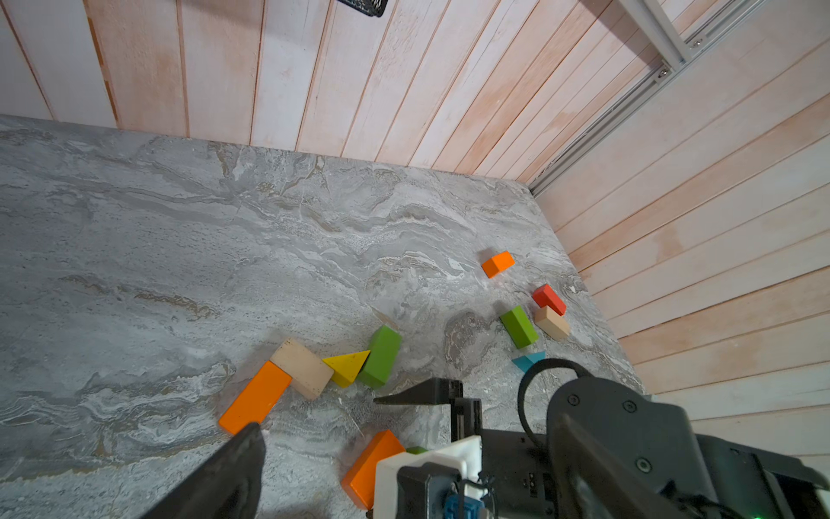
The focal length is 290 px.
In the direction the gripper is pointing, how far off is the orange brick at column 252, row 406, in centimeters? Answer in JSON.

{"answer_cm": 11}

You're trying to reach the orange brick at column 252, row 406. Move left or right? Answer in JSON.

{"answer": "left"}

